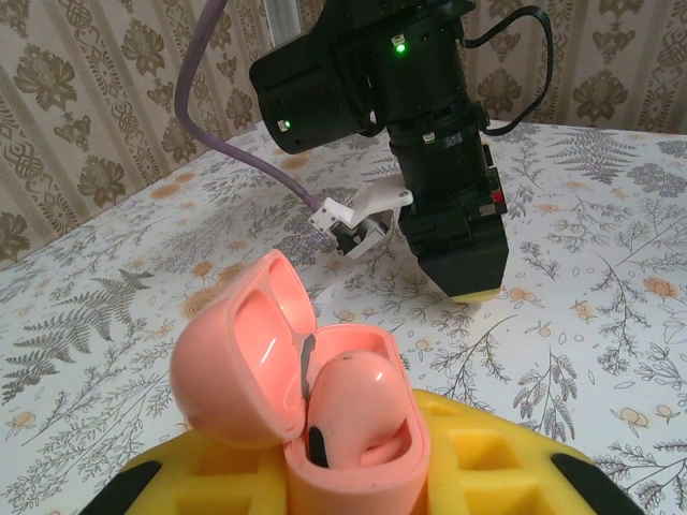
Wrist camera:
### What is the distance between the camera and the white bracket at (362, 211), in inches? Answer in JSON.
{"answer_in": 11.9}

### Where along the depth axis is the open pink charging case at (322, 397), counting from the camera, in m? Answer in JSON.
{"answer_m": 0.062}

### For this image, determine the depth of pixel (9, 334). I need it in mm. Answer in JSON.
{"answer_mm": 378}

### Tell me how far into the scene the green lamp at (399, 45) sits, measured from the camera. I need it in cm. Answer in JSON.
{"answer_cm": 23.5}

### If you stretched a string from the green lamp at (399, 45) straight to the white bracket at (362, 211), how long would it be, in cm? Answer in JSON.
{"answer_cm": 11.1}

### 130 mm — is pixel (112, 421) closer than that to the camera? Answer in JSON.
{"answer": false}

